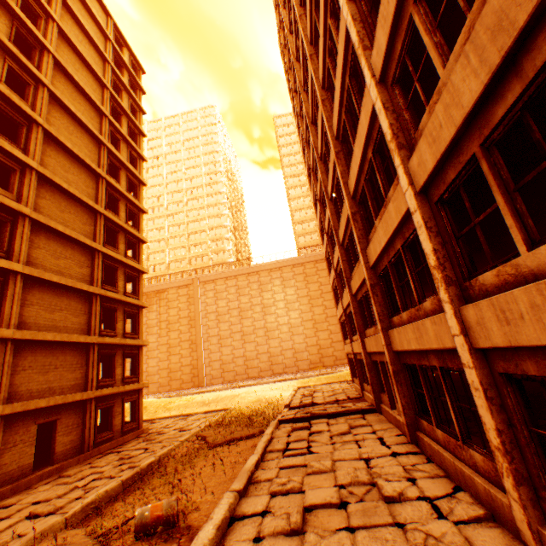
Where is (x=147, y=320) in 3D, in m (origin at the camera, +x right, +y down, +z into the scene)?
(-22.43, 8.44, 48.66)

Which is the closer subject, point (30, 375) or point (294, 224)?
point (30, 375)

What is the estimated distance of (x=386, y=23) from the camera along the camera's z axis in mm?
5402

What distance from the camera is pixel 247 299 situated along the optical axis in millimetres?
47000

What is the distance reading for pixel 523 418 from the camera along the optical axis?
155 inches

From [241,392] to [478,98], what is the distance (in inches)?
1166

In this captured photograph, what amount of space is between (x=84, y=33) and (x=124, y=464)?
100ft

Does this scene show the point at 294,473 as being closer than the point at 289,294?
Yes

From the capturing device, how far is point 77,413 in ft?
49.2

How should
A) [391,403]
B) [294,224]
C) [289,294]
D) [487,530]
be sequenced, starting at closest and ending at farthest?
[487,530] < [391,403] < [289,294] < [294,224]

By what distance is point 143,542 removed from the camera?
18.8 feet

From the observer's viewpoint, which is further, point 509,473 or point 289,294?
point 289,294

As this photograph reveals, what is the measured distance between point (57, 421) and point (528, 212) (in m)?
21.4

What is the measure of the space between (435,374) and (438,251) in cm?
1938

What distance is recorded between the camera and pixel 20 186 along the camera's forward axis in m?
14.2

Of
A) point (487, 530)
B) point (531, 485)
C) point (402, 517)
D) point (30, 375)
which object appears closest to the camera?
point (531, 485)

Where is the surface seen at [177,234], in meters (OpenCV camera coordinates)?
(-22.32, -9.03, 63.50)

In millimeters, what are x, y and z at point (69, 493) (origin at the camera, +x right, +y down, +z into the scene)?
(-7529, 8160, 10102)

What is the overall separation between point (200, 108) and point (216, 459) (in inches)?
3261

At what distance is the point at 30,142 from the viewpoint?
15.1 metres

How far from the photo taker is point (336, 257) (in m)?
18.4

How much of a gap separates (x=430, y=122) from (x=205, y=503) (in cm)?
997

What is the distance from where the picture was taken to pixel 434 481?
6086 mm
